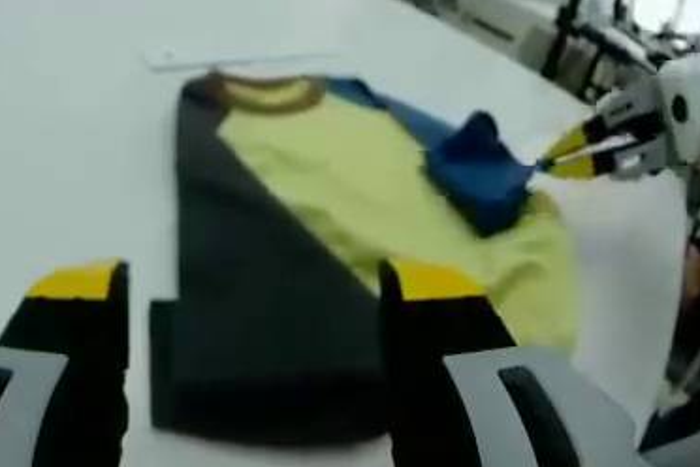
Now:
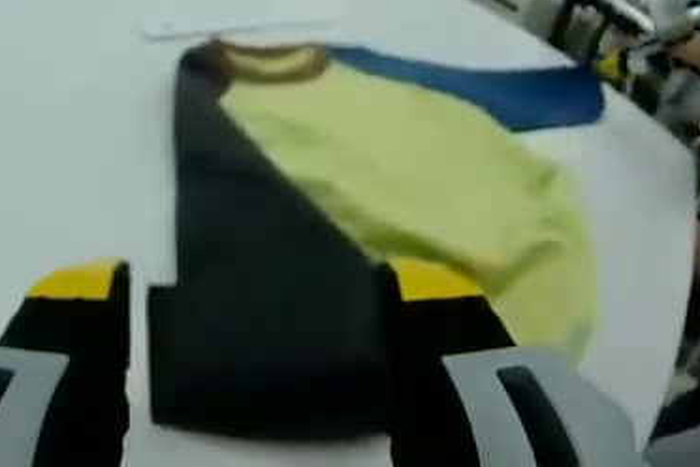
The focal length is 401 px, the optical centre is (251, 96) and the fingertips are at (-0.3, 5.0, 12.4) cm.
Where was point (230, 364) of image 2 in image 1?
[229, 372]
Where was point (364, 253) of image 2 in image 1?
[354, 274]
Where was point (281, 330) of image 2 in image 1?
[276, 342]
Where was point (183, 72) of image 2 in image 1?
[183, 102]
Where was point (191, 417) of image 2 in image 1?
[189, 421]
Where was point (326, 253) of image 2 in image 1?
[320, 274]
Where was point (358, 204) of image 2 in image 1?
[350, 229]
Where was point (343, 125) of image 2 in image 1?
[337, 155]
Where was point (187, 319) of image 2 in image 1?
[187, 333]
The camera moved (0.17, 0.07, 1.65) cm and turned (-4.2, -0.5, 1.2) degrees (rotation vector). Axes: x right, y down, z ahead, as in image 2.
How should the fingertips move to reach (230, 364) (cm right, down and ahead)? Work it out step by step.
Same point in image 1: (229, 372)
Lens distortion: too large to triangulate
Depth by eye ≈ 13.2 cm
Right of the camera ≈ -0.8 cm
Down from the camera ≈ 10.6 cm
Offset = (right, down, depth) - fingertips = (-0.8, 10.6, 13.2) - (-0.3, 5.0, 12.4) = (-0.5, 5.6, 0.8) cm
Between the fingers? no
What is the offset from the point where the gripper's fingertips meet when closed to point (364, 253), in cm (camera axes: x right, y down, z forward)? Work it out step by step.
Same point in image 1: (354, 274)
Lens distortion: too large to triangulate
Depth by eye ≈ 19.2 cm
Right of the camera ≈ 5.9 cm
Down from the camera ≈ 8.2 cm
Offset = (right, down, depth) - fingertips = (5.9, 8.2, 19.2) - (-0.3, 5.0, 12.4) = (6.2, 3.2, 6.8) cm
Between the fingers? no
